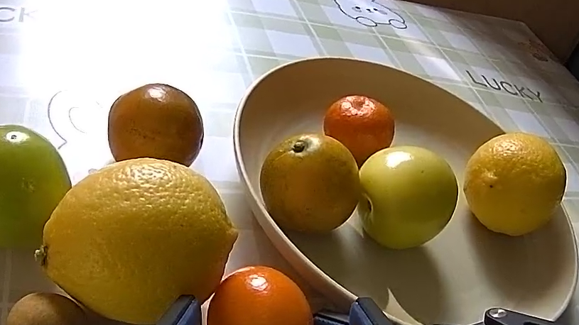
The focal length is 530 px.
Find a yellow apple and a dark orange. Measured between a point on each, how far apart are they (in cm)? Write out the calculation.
Yellow apple: at (408, 197), depth ≈ 21.8 cm
Dark orange: at (156, 124), depth ≈ 21.4 cm
Gap in the image plane ≈ 10.9 cm
Depth gap = 21.8 - 21.4 = 0.4 cm
Straight-line distance = √(gap in the image plane² + depth gap²) = √(10.9² + 0.4²) = 10.9 cm
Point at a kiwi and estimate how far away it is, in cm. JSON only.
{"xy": [46, 319], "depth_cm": 15.0}
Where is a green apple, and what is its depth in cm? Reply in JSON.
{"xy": [11, 186], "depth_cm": 16.7}
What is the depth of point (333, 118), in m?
0.269
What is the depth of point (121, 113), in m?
0.215
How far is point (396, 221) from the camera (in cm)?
22.2
